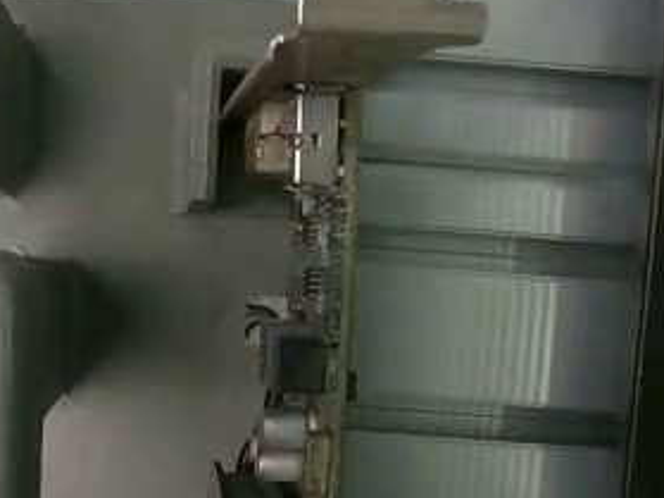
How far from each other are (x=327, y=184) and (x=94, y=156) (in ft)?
0.288

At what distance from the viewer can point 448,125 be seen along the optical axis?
0.227 m

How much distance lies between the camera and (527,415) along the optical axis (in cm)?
22.9

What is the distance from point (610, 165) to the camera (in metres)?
0.232

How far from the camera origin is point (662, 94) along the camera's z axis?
22.2 centimetres

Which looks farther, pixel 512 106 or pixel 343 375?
pixel 512 106

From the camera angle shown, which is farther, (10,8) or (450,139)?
(450,139)

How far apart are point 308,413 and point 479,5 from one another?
7.1 cm

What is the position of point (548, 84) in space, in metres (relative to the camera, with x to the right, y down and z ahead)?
(0.049, -0.038, 0.230)

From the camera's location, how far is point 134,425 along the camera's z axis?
0.688 feet

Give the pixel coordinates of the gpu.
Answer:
(303, 411)

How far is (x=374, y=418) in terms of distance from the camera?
22.4 centimetres

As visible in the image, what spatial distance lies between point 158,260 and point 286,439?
77mm

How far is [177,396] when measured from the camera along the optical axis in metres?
0.212

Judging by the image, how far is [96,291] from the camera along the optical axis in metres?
0.209

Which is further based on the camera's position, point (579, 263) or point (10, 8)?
point (579, 263)

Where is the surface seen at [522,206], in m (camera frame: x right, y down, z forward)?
(0.043, -0.010, 0.229)
